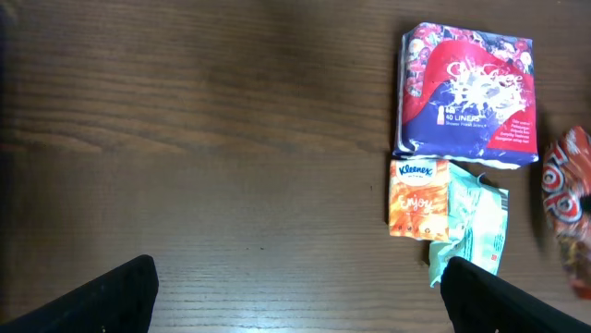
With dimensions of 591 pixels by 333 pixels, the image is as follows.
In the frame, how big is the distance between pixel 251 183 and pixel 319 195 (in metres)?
0.069

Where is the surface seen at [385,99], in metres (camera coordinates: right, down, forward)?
(0.093, -0.073, 0.320)

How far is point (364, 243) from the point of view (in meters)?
0.304

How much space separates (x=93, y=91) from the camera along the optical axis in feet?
0.908

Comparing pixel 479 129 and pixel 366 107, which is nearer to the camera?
pixel 479 129

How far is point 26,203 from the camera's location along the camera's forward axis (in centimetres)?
26.1

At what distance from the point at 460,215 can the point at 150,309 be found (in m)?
0.278

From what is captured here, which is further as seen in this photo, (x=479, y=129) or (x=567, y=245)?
(x=567, y=245)

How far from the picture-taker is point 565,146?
12.06 inches

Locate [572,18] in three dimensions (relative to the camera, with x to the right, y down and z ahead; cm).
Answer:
(33.8, -18.4, 36.8)

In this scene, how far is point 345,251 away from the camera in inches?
11.82

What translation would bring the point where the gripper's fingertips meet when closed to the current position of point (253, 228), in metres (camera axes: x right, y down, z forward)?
(-0.042, 0.024, 0.193)

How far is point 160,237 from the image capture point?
27.5 centimetres

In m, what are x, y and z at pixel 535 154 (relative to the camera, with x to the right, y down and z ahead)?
(0.226, -0.013, 0.283)

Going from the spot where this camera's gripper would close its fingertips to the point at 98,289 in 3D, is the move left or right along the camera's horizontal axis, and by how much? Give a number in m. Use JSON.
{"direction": "left", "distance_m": 0.047}

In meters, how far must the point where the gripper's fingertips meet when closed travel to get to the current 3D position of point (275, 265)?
0.204

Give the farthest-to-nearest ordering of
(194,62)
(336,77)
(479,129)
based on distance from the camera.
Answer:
1. (336,77)
2. (194,62)
3. (479,129)

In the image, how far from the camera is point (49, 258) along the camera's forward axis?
260mm

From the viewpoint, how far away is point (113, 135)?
0.276 m

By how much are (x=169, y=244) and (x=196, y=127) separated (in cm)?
11.2

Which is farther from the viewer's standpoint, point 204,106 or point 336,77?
point 336,77

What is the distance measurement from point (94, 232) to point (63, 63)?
0.522 feet

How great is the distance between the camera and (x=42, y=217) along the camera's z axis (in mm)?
261

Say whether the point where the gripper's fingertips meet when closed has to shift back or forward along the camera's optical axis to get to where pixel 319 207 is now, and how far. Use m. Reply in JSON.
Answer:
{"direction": "forward", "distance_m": 0.205}

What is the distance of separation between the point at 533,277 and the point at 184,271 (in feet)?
1.218

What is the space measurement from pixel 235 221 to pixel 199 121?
0.102 meters

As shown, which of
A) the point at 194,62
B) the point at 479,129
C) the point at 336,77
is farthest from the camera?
the point at 336,77
